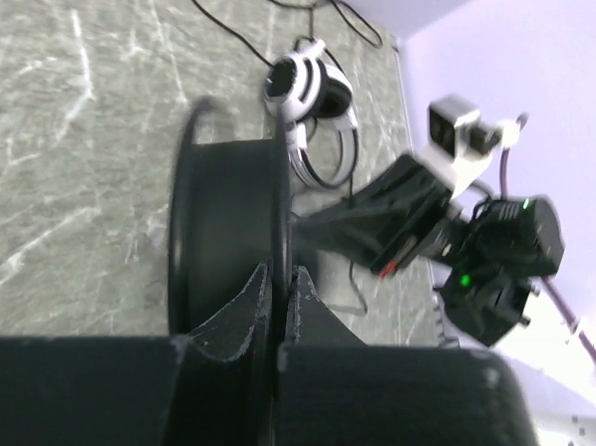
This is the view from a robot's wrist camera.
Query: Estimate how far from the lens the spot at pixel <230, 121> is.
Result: 55.1 centimeters.
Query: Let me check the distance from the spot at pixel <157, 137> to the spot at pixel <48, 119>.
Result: 11.5 centimeters.
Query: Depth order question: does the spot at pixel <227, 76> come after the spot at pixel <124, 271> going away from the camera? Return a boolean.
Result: True
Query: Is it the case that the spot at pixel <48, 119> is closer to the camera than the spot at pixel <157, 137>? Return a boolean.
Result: True
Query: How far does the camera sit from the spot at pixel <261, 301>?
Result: 10.3 centimeters.
